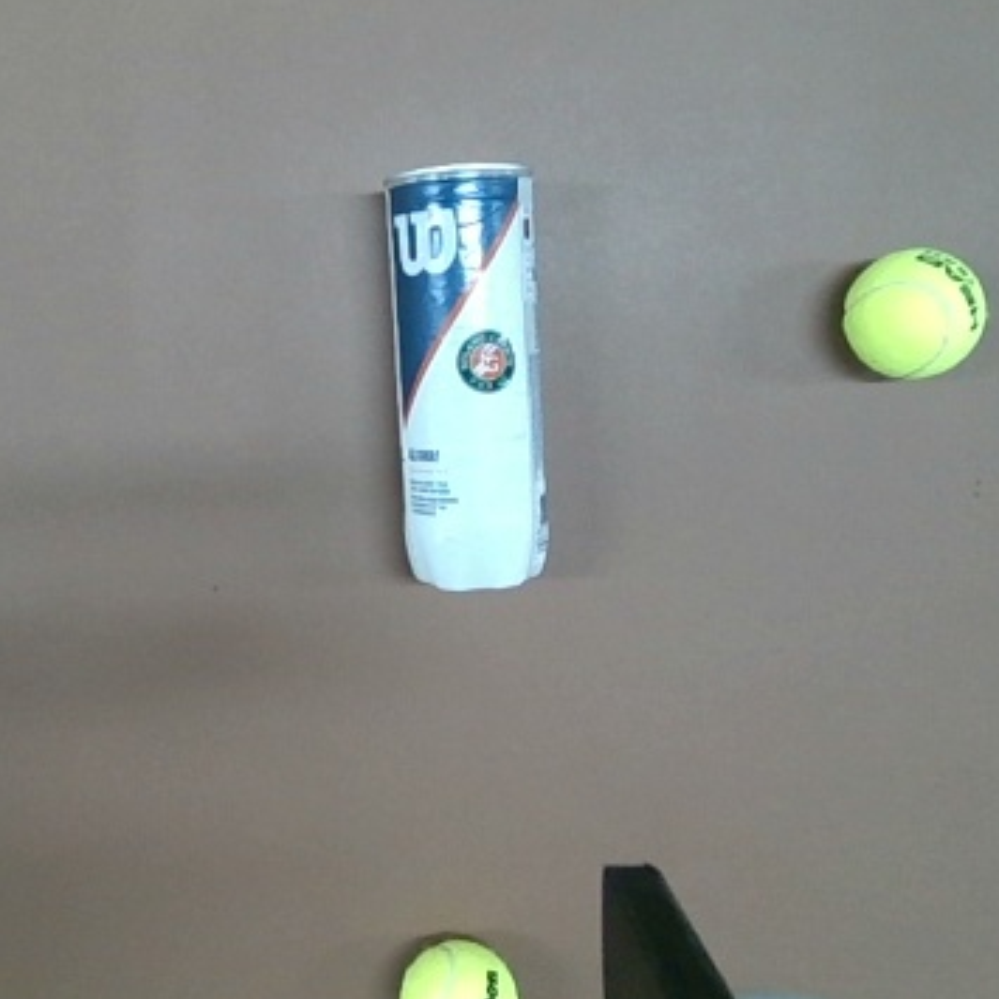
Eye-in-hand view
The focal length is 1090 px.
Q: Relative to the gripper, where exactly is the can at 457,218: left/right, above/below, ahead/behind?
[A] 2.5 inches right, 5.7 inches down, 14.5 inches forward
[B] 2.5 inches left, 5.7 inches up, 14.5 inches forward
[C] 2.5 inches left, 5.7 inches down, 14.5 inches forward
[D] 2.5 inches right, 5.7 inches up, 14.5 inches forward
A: [D] 2.5 inches right, 5.7 inches up, 14.5 inches forward
